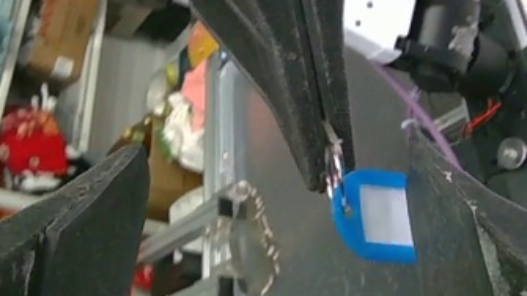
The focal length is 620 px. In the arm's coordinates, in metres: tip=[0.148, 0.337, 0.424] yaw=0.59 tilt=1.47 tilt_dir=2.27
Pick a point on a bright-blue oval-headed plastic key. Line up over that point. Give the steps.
Bright-blue oval-headed plastic key: pixel (368, 200)
Where the gripper would land: (323, 171)
Error right in the picture ≈ 0.007 m
Error up in the picture ≈ -0.007 m
Picture right, in the arm's axes = (cos(yaw), sin(yaw)) = (cos(0.59), sin(0.59)) = (0.831, 0.556)
Picture up, in the arm's axes = (-sin(yaw), cos(yaw)) = (-0.556, 0.831)
Move = error right * picture right + error up * picture up = 0.007 * (0.831, 0.556) + (-0.007) * (-0.556, 0.831) = (0.010, -0.002) m
New position = tip + move = (0.148, 0.337) + (0.010, -0.002) = (0.158, 0.335) m
Distance to move = sqrt(0.010^2 + (-0.002)^2) = 0.010 m
Lined up already (within 0.02 m)? 0.010 < 0.02, so yes
